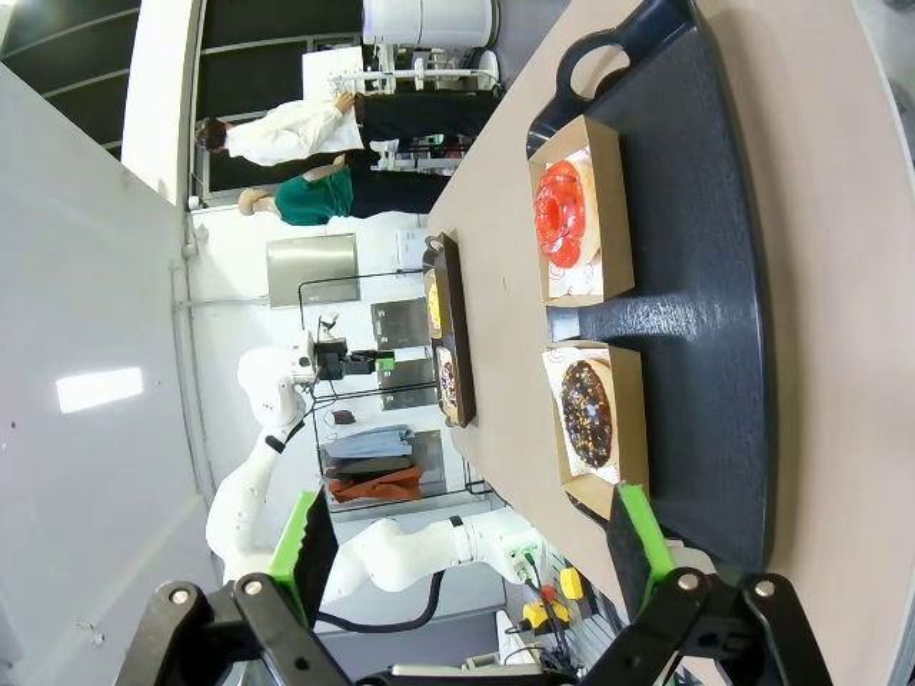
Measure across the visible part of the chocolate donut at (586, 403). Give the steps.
Physical span ~ 9.2 cm
Edge pixels: (580, 360), (593, 467)
Apparent span = sqrt((593 - 580)**2 + (467 - 360)**2) = 108 px
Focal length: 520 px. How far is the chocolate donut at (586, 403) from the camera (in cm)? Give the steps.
Depth = focal length * physical span / apparent span = 520 * 9.2 / 108 = 44.3 cm
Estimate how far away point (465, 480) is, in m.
4.625
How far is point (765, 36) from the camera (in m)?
0.209
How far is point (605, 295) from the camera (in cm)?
38.0
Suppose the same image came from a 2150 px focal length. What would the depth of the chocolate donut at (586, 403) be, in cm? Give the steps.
Depth = focal length * physical span / apparent span = 2150 * 9.2 / 108 = 183.1 cm
